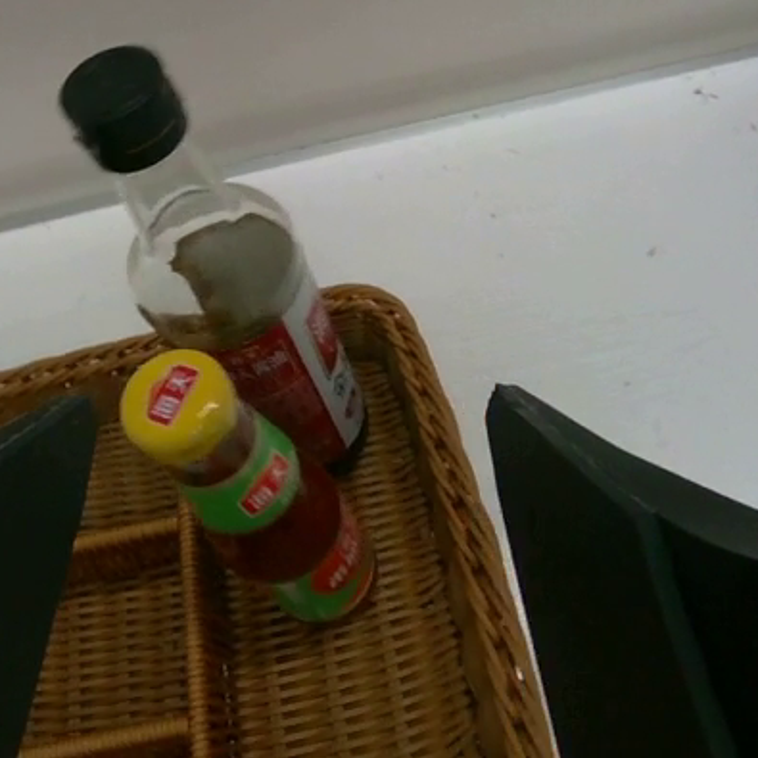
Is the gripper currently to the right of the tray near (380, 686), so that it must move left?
no
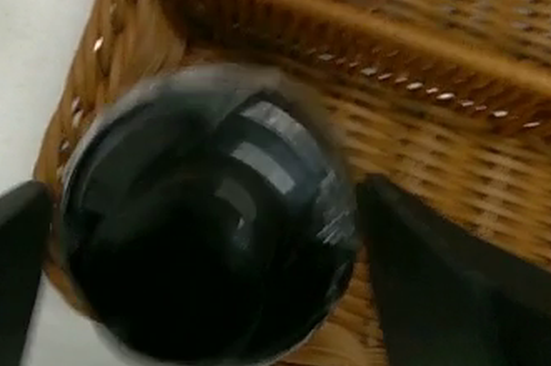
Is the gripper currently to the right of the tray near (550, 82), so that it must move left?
no
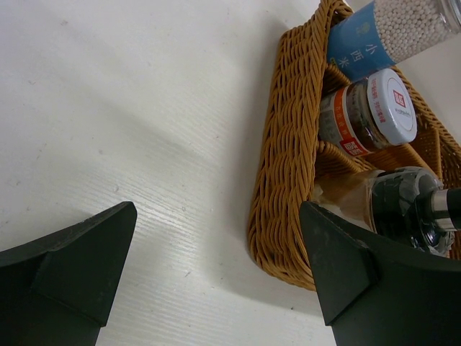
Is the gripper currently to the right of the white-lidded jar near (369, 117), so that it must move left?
no
